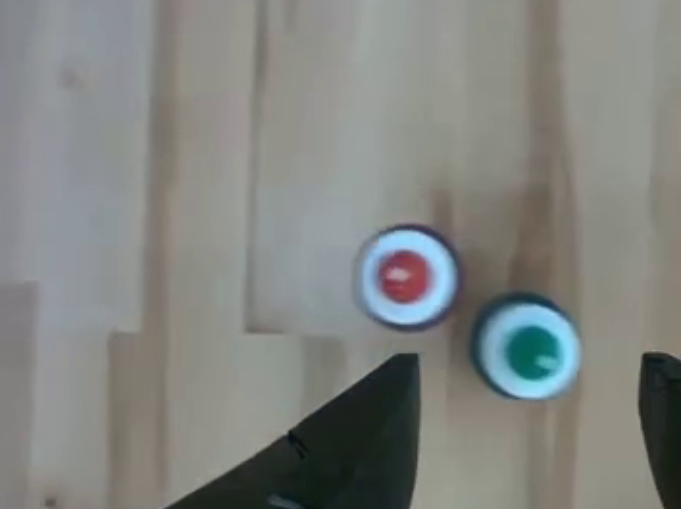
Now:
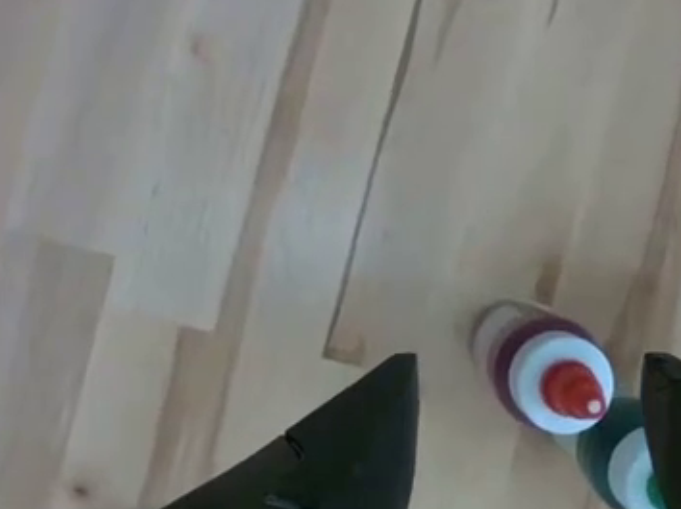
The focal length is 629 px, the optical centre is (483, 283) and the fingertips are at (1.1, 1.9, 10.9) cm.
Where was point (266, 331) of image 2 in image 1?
[188, 321]
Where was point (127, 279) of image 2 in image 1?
[53, 300]
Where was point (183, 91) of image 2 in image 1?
[65, 119]
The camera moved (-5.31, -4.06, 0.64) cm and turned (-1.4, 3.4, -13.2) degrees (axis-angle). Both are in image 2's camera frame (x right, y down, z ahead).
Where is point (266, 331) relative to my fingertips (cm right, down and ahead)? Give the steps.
In image 1: (188, 321)
Lens distortion: small
Without the rotation = (188, 321) rotated by (1.4, -3.4, 13.2) degrees = (142, 232)
Shift in x = 142 - 266 = -124 px
Pixels from centre = 142 - 483 = -341 px
Depth = (focal length × move right - pixels from centre × move ahead) / shift = (629 × (-5.31) - (-341) × 0.64) / (-124) = (-3339.99 - (-218.24)) / (-124) = -3121.75 / (-124) = 25.2 cm
Right of the camera = (x - centre x) × depth / focal length = (266 - 483) × 25.2 / 629 = -8.7 cm
Down from the camera = (y - centre y) × depth / focal length = (331 - 283) × 25.2 / 629 = 1.9 cm
Offset = (right, down, depth) - fingertips = (-8.7, 1.9, 25.2) - (1.1, 1.9, 10.9) = (-9.8, 0.0, 14.3) cm
Between the fingers? no
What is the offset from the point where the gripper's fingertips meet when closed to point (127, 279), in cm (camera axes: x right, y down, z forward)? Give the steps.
In image 1: (53, 300)
Lens distortion: small
Without the rotation = (53, 300) rotated by (1.4, -3.4, 13.2) degrees = (5, 178)
Shift in x = 5 - 127 = -122 px
Pixels from centre = 5 - 483 = -478 px
Depth = (focal length × move right - pixels from centre × move ahead) / shift = (629 × (-5.31) - (-478) × 0.64) / (-122) = (-3339.99 - (-305.92)) / (-122) = -3034.07 / (-122) = 24.9 cm
Right of the camera = (x - centre x) × depth / focal length = (127 - 483) × 24.9 / 629 = -14.1 cm
Down from the camera = (y - centre y) × depth / focal length = (279 - 283) × 24.9 / 629 = -0.2 cm
Offset = (right, down, depth) - fingertips = (-14.1, -0.2, 24.9) - (1.1, 1.9, 10.9) = (-15.2, -2.1, 14.0) cm
Between the fingers? no
